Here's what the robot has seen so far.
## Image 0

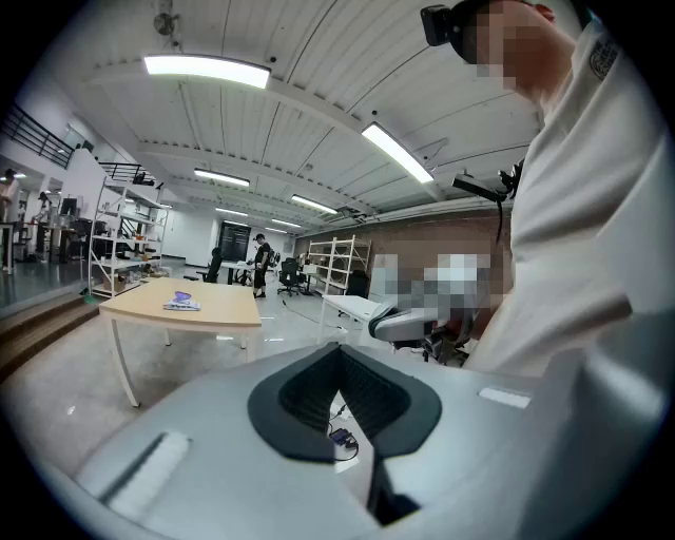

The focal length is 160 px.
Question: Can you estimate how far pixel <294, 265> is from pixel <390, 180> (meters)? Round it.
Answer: About 3.5 m

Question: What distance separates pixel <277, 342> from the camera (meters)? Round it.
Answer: About 2.2 m

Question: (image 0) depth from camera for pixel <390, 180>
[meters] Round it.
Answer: About 2.9 m

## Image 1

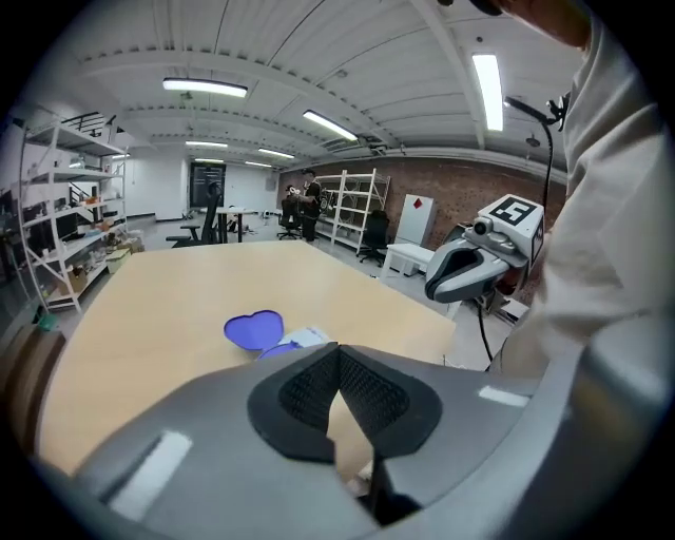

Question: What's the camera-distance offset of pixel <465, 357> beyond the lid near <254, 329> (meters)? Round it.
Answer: About 1.0 m

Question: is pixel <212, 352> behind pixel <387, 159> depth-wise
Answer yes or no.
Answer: No

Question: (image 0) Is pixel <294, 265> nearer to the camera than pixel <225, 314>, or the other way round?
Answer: Pixel <225, 314>

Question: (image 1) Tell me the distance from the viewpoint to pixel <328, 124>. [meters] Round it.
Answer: About 2.4 m

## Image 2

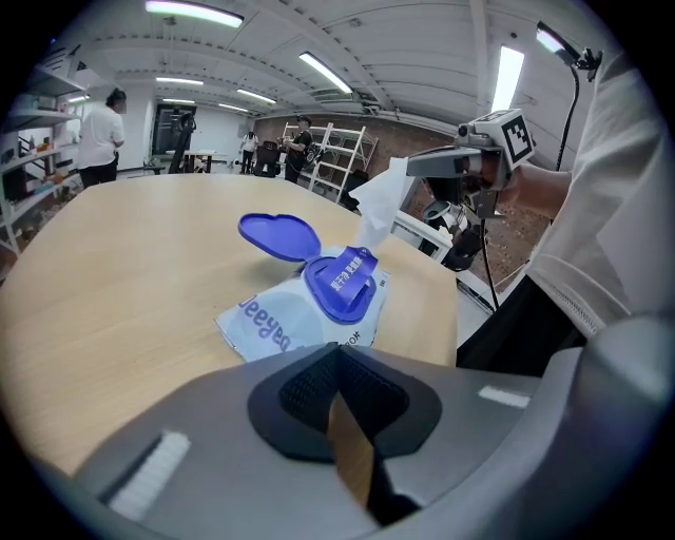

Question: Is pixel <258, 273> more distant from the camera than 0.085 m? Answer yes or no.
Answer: Yes

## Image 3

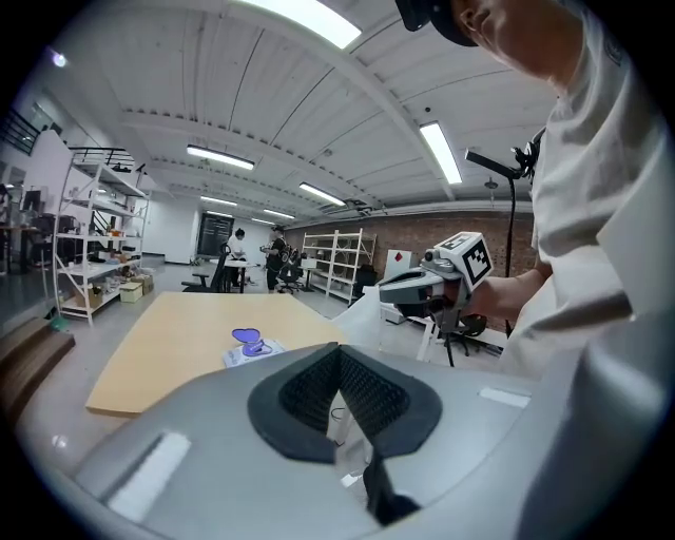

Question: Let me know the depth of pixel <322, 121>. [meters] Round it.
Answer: About 1.7 m

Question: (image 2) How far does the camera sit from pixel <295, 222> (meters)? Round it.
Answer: About 0.2 m

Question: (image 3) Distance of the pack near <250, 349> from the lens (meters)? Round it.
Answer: About 0.5 m

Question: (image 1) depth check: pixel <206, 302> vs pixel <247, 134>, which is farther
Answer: Pixel <247, 134>

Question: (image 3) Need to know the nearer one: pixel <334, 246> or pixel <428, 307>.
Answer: Pixel <428, 307>

